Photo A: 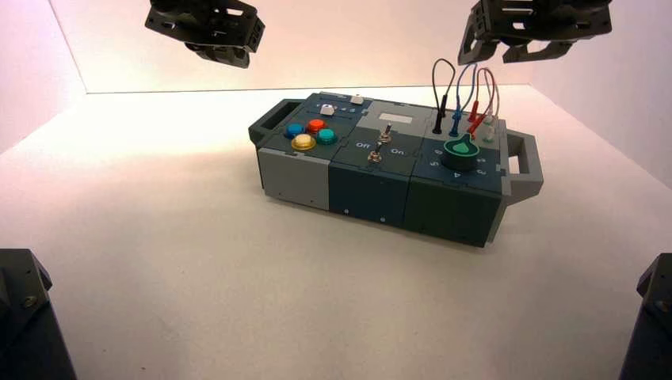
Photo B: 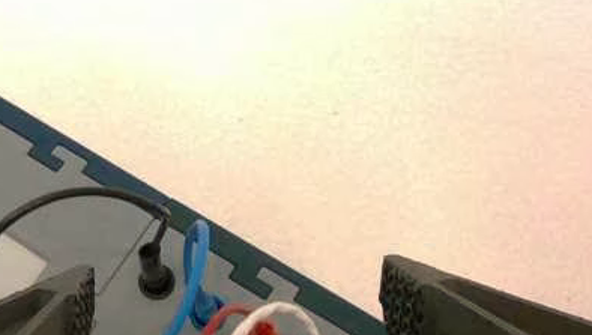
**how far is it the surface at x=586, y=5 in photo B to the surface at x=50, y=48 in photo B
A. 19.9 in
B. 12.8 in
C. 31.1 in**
B. 12.8 in

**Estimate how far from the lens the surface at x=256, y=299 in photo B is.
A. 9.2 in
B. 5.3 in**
A. 9.2 in

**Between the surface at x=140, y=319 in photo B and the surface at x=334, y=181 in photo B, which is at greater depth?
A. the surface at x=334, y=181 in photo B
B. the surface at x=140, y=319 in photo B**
A. the surface at x=334, y=181 in photo B

